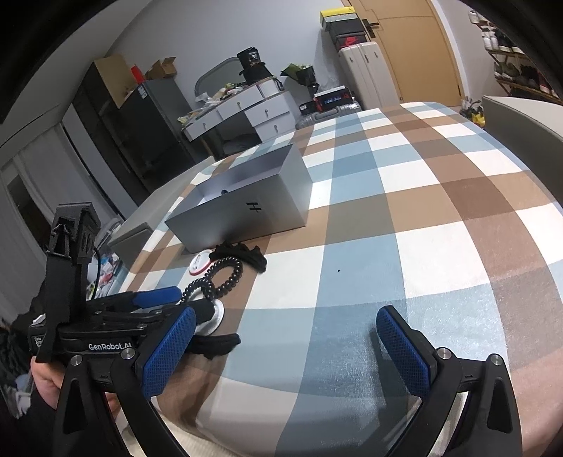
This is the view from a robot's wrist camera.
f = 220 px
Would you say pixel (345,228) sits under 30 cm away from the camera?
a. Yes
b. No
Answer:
a
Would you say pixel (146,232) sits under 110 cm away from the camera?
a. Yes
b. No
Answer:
a
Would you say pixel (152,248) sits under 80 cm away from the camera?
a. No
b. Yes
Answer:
b
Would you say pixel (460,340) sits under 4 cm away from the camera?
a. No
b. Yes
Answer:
a
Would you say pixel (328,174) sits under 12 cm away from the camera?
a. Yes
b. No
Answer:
b
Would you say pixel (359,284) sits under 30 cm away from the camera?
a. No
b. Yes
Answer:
b
